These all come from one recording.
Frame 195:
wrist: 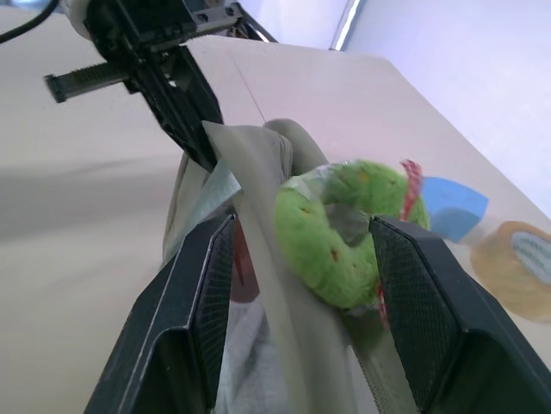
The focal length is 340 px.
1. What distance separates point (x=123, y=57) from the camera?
0.174 m
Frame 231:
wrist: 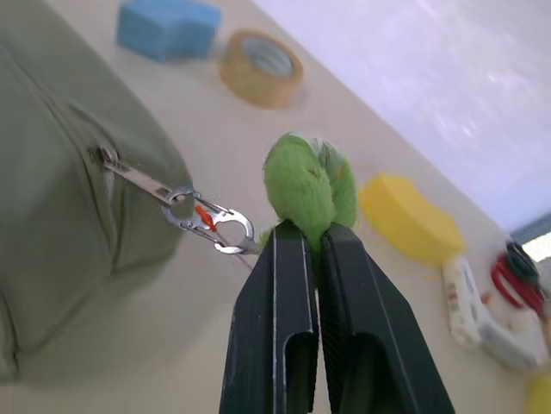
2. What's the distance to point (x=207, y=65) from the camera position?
0.429 m
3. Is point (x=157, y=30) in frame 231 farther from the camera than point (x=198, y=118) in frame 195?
yes
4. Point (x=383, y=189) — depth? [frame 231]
0.387 m
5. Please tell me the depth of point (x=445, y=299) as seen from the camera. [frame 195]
0.062 m
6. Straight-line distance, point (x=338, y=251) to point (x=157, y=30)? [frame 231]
0.369 m
